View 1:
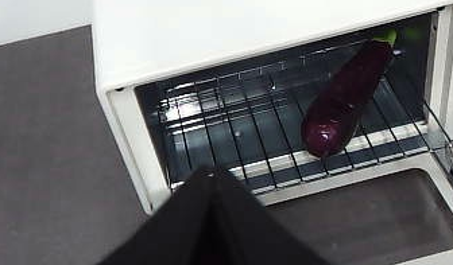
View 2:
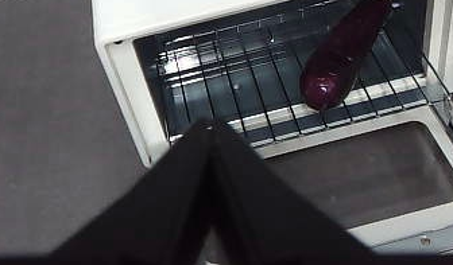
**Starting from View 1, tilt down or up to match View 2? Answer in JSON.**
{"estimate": "down"}

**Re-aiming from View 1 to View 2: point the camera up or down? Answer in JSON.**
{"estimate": "down"}

